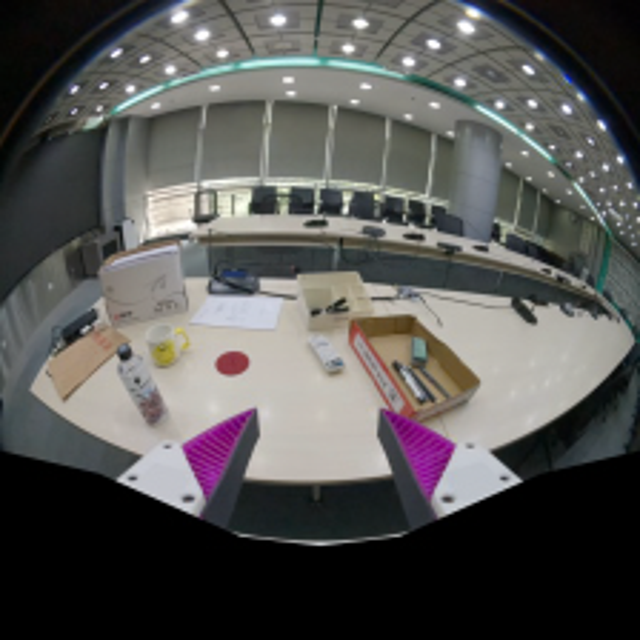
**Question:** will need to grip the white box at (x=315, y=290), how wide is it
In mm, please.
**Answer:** Around 214 mm, I'd say.

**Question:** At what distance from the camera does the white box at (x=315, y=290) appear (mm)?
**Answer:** That's 813 mm.

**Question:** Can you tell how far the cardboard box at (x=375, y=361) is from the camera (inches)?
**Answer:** About 23.0 in.

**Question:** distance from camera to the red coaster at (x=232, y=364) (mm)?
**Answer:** About 607 mm from the camera.

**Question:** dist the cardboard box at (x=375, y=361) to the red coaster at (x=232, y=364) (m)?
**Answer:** The distance is about 0.359 m.

